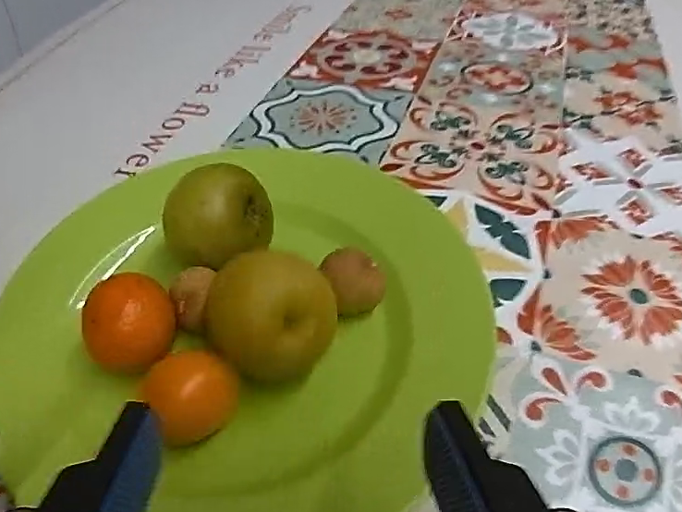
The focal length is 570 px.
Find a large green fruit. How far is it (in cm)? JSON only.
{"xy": [219, 213], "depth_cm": 23.4}
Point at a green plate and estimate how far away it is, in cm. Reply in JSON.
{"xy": [311, 471], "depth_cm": 18.8}
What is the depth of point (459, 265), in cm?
23.3
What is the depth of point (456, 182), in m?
0.300
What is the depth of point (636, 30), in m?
0.432
